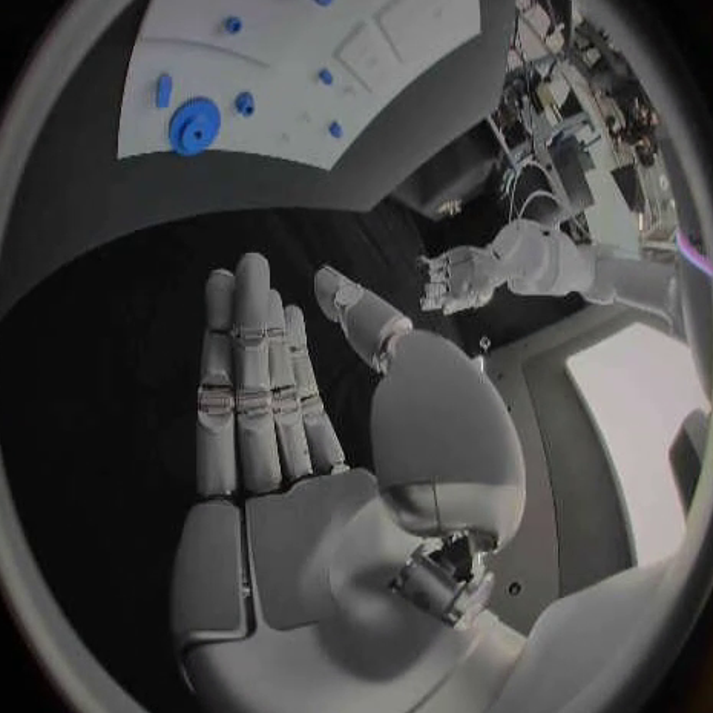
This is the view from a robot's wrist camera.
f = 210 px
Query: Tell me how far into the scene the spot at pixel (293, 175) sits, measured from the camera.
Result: 34.1 centimetres, roughly.
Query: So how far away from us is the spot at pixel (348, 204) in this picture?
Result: 64.3 centimetres.
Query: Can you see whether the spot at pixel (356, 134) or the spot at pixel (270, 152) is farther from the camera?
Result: The spot at pixel (356, 134), by depth.
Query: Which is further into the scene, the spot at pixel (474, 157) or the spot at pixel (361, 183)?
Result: The more distant is the spot at pixel (474, 157).
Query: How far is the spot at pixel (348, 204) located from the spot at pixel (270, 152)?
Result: Best guess: 44.4 centimetres.
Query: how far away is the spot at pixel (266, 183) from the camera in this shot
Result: Depth: 30.9 centimetres.
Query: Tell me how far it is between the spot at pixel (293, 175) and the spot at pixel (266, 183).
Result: Somewhere around 6.2 centimetres.
